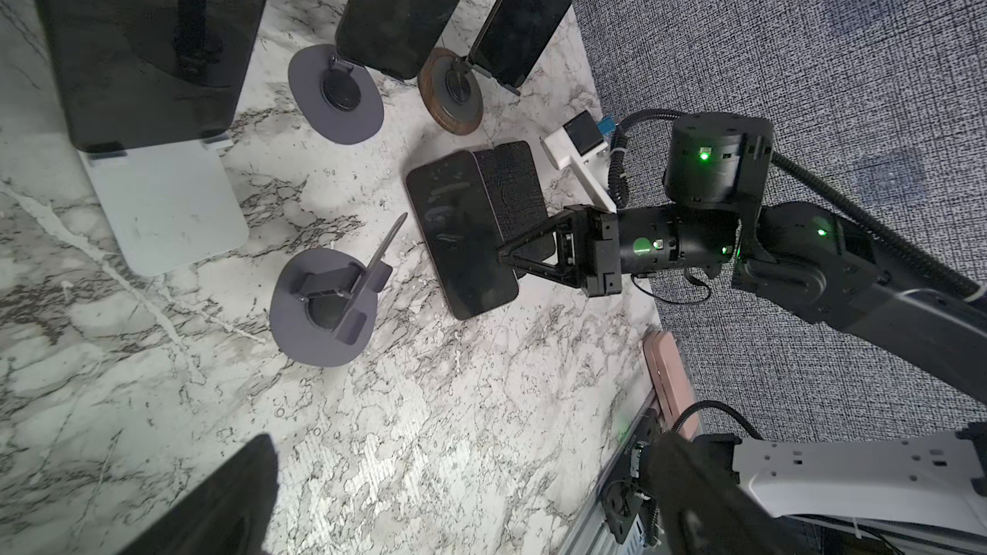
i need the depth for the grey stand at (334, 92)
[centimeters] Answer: 32.8 cm.
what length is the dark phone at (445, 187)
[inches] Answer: 6.1 in.
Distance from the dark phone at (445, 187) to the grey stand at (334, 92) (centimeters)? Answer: 13.2 cm.
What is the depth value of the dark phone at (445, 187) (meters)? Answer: 0.392 m.
